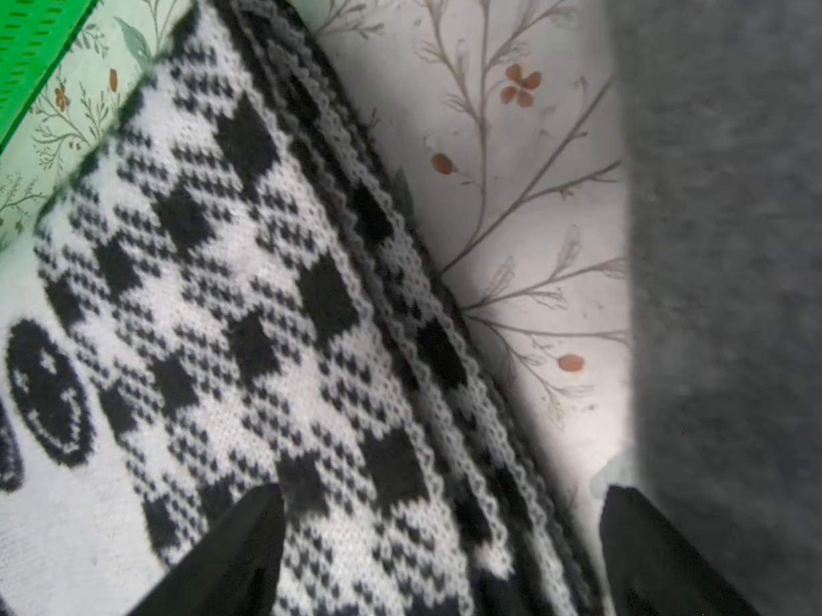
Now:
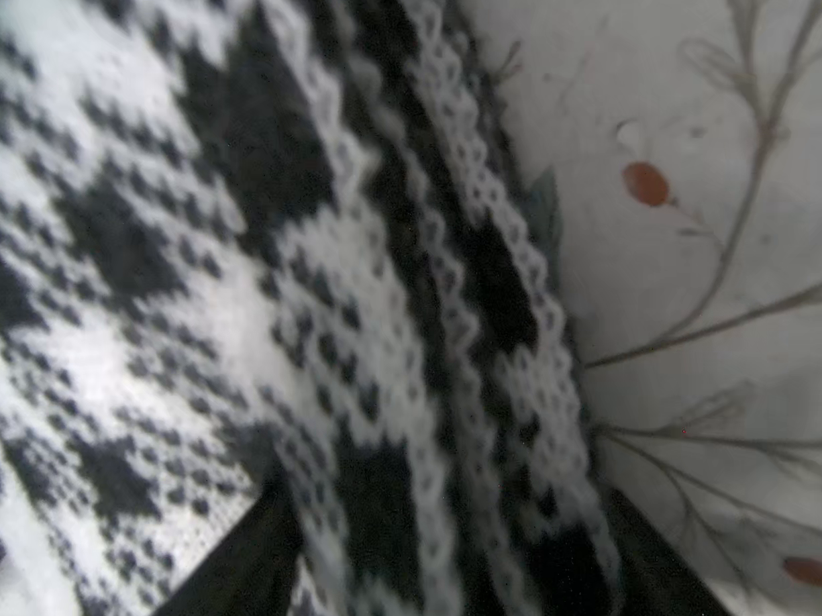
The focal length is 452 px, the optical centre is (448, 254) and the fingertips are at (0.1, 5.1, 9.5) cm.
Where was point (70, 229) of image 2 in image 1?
[159, 218]
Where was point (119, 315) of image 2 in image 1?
[180, 263]
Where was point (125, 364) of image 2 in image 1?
[180, 294]
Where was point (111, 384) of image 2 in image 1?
[173, 311]
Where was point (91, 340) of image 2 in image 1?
[164, 284]
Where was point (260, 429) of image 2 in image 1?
[250, 314]
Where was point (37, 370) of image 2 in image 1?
[134, 316]
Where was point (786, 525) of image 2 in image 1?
[551, 337]
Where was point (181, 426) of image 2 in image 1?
[207, 331]
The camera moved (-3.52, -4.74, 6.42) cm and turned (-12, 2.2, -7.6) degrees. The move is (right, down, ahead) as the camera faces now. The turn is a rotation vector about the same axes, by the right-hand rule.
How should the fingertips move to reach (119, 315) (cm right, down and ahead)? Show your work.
Match in image 1: (180, 263)
Lens distortion: small
Without the rotation = (180, 263) rotated by (12, -2.2, 7.6) degrees = (156, 128)
Shift in y = 128 - 315 = -187 px
Pixels from centre = 128 - 254 = -126 px
Depth = (focal length · move down - pixels from centre · move ahead) / shift = (452 · (-4.74) - (-126) · 6.42) / (-187) = (-2142.48 - (-808.92)) / (-187) = -1333.56 / (-187) = 7.1 cm
Right of the camera = (x - centre x) · depth / focal length = (119 - 448) · 7.1 / 452 = -5.2 cm
Down from the camera = (y - centre y) · depth / focal length = (315 - 254) · 7.1 / 452 = 1.0 cm
From the fingertips = (right, down, depth) - fingertips = (-5.2, 1.0, 7.1) - (0.1, 5.1, 9.5) = (-5.3, -4.1, -2.4) cm
Between the fingers? no
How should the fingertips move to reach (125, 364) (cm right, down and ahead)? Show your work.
Match in image 1: (180, 294)
Lens distortion: small
Without the rotation = (180, 294) rotated by (12, -2.2, 7.6) degrees = (156, 161)
Shift in y = 161 - 364 = -203 px
Pixels from centre = 161 - 254 = -93 px
Depth = (focal length · move down - pixels from centre · move ahead) / shift = (452 · (-4.74) - (-93) · 6.42) / (-203) = (-2142.48 - (-597.06)) / (-203) = -1545.42 / (-203) = 7.6 cm
Right of the camera = (x - centre x) · depth / focal length = (125 - 448) · 7.6 / 452 = -5.4 cm
Down from the camera = (y - centre y) · depth / focal length = (364 - 254) · 7.6 / 452 = 1.8 cm
From the fingertips = (right, down, depth) - fingertips = (-5.4, 1.8, 7.6) - (0.1, 5.1, 9.5) = (-5.5, -3.3, -1.9) cm
Between the fingers? no
